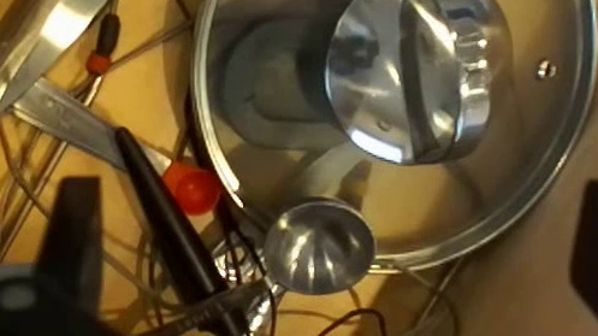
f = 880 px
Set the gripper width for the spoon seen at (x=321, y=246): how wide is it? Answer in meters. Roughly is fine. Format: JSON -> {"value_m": 0.04}
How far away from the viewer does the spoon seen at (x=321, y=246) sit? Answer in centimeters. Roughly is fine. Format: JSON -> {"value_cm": 33}
